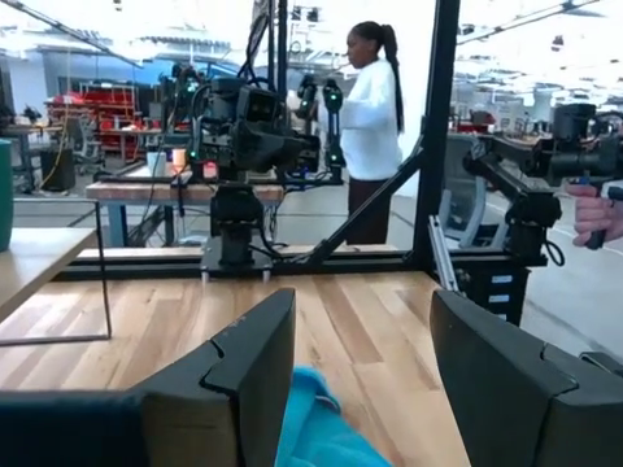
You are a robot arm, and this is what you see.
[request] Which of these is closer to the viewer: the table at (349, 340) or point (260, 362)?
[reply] point (260, 362)
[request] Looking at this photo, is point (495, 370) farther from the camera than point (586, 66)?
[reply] no
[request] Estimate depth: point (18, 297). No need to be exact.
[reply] 0.3 meters
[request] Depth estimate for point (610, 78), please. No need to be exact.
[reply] 4.3 meters
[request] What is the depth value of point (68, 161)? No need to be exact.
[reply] 4.7 meters
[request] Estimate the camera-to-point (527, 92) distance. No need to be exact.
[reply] 4.5 meters
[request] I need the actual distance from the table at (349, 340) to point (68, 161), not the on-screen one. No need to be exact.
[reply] 5.0 meters
